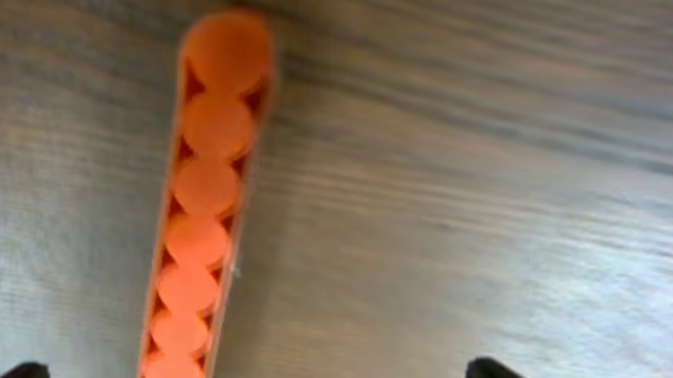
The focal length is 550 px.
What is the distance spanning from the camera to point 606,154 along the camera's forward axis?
13.0 centimetres

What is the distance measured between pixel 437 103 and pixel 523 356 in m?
0.079

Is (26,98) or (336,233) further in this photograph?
(336,233)

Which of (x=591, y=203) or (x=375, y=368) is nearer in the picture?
(x=591, y=203)

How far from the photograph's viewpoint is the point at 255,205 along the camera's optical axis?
0.128m

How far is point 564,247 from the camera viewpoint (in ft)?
0.461

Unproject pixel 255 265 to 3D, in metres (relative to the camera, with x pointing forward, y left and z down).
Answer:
(0.137, 0.021, 0.019)

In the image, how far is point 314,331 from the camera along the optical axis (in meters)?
0.148

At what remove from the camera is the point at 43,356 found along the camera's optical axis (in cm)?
14.6

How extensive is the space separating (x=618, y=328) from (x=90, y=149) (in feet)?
0.465

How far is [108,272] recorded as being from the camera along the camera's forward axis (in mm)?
134

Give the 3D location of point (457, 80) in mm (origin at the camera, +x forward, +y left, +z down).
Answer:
(118, -25, -23)

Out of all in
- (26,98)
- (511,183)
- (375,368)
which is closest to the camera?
(26,98)

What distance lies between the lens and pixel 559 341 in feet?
0.510

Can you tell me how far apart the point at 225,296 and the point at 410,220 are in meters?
0.049

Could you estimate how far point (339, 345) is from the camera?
15.1 centimetres

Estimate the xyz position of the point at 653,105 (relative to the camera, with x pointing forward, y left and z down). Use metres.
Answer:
(0.125, -0.066, -0.018)

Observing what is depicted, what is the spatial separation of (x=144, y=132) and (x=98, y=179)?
0.056ft

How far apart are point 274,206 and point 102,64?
0.050 metres

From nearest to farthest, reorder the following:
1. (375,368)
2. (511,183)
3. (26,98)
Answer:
(26,98)
(511,183)
(375,368)

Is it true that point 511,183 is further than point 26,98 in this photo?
Yes

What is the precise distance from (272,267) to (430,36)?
0.216 feet

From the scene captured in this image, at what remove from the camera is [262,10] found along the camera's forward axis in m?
0.107
